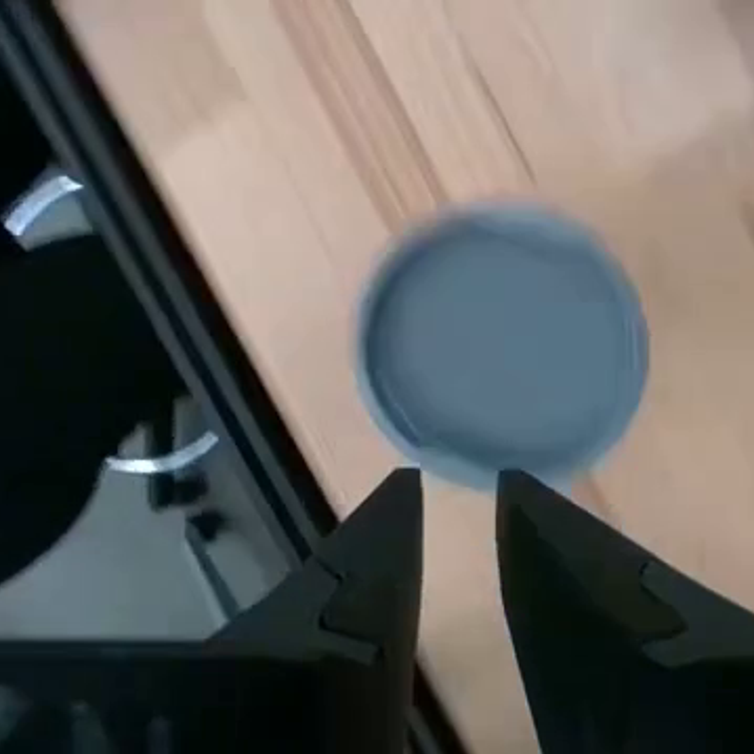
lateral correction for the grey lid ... Right
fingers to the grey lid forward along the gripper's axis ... 5.2cm
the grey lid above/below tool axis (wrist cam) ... 1.3cm up
